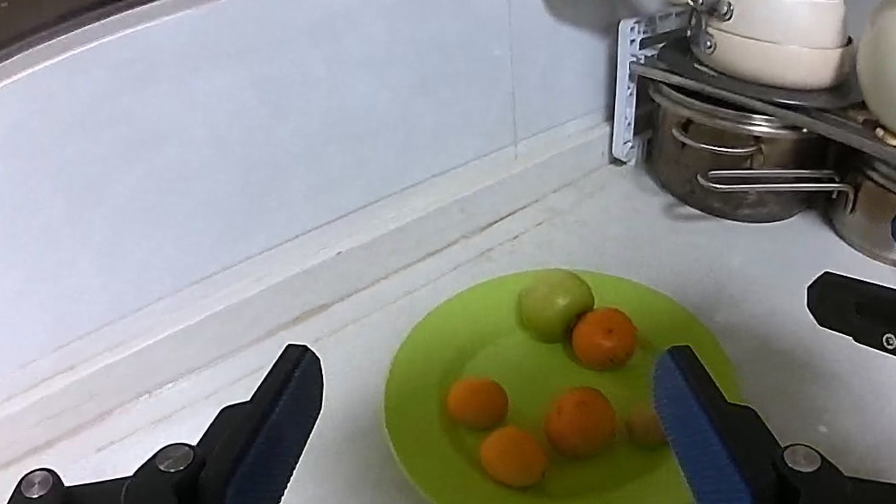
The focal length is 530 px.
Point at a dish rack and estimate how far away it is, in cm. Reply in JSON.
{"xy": [639, 38], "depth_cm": 50.3}
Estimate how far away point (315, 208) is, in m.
0.392
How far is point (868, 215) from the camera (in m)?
0.406
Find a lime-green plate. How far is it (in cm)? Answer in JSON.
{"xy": [620, 493], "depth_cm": 25.5}
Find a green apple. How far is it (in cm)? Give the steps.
Pixel: (558, 298)
Opposite edges: (526, 330), (580, 276)
Apparent span = √((580 - 526)² + (330 - 276)²) = 76 px
Real span ≈ 5.1 cm
Depth = focal length × real span / apparent span = 530 × 5.1 / 76 = 35.6 cm
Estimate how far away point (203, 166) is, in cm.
32.0
